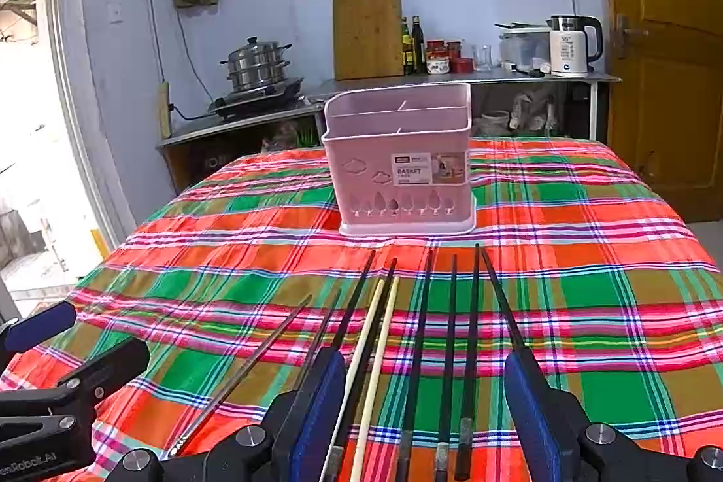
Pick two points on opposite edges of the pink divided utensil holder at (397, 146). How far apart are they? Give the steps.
True size ≈ 14.0 cm
Opposite edges: (328, 163), (468, 157)
Size in the image = √((468 − 328)² + (163 − 157)²) = 140 px
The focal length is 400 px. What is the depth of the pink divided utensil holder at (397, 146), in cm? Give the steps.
Distance from the camera = focal length × true size / size in the image = 400 × 14.0 / 140 = 40.0 cm
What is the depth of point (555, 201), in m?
0.445
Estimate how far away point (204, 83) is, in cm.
169.9
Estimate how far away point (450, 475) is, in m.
0.192
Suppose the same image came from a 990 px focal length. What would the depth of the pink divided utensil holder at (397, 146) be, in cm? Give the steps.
Distance from the camera = focal length × true size / size in the image = 990 × 14.0 / 140 = 99.0 cm
